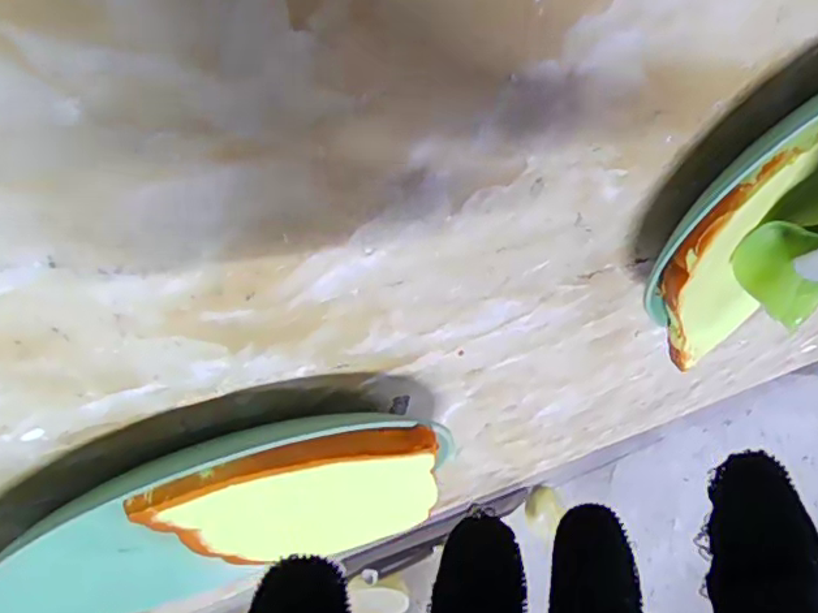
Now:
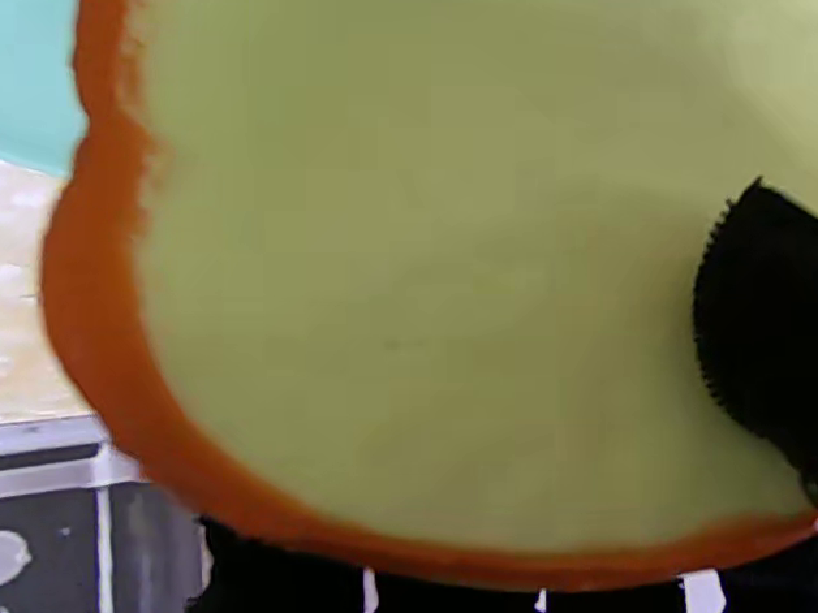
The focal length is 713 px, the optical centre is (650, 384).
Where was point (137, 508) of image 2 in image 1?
out of view
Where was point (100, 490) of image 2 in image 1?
out of view
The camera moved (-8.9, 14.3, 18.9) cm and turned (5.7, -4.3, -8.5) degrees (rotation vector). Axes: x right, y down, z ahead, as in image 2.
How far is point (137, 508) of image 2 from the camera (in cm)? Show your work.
In image 1: out of view, so can't triangulate
Depth by eye ≈ 28.0 cm
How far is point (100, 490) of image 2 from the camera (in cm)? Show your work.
In image 1: out of view, so can't triangulate
Depth by eye ≈ 27.7 cm
